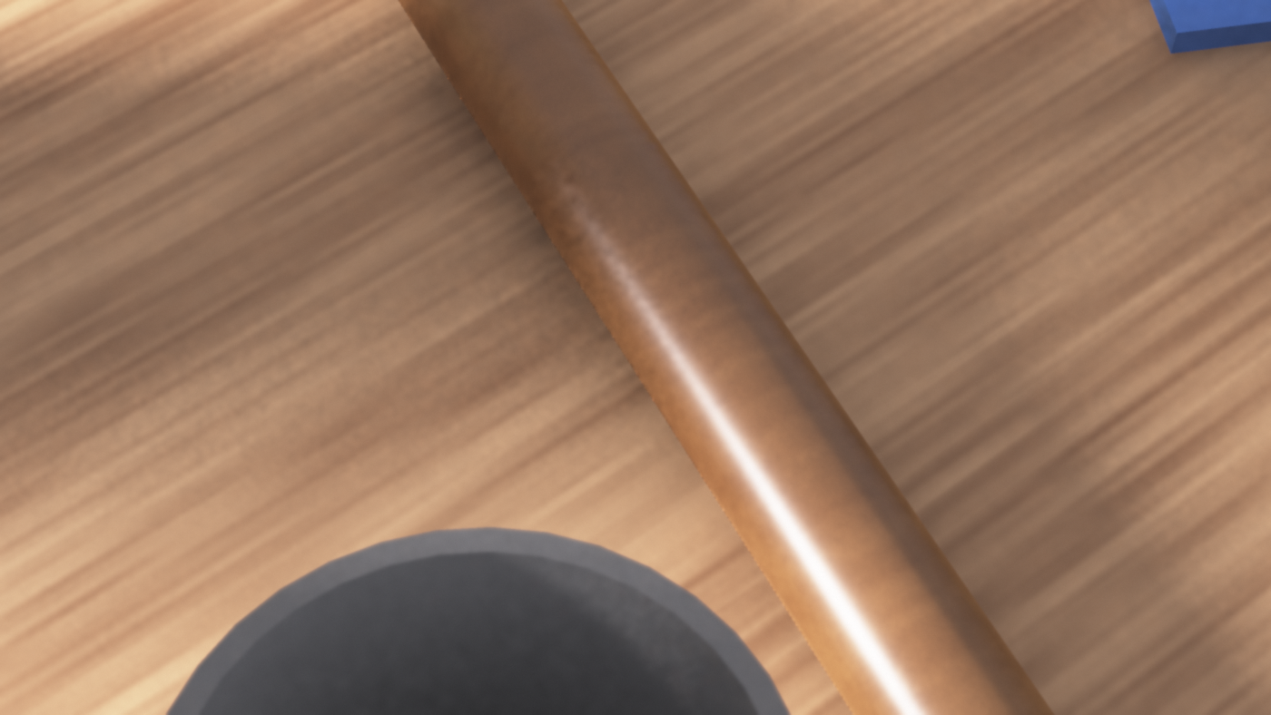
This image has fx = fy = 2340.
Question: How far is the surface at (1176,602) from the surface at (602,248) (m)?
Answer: 0.109 m

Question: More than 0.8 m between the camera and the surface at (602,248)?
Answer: No

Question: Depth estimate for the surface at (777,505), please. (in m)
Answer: 0.357 m

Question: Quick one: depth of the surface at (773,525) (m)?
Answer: 0.357 m

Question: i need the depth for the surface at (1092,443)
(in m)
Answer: 0.391 m

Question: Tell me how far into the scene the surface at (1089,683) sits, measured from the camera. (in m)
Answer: 0.366 m

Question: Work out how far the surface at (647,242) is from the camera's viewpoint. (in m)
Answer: 0.382 m

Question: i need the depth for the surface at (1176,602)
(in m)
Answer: 0.374 m

